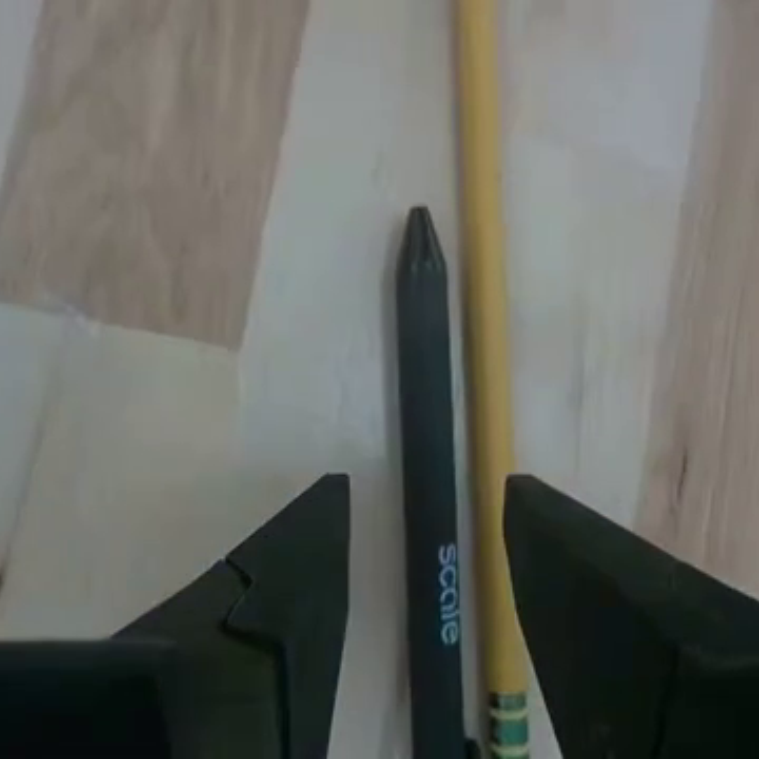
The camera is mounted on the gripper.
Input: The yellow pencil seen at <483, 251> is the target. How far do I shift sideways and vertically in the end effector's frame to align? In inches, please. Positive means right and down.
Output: 0.5, -1.3
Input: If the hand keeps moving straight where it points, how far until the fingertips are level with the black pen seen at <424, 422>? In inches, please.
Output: 0.7
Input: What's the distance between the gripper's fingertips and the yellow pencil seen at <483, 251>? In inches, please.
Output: 2.0
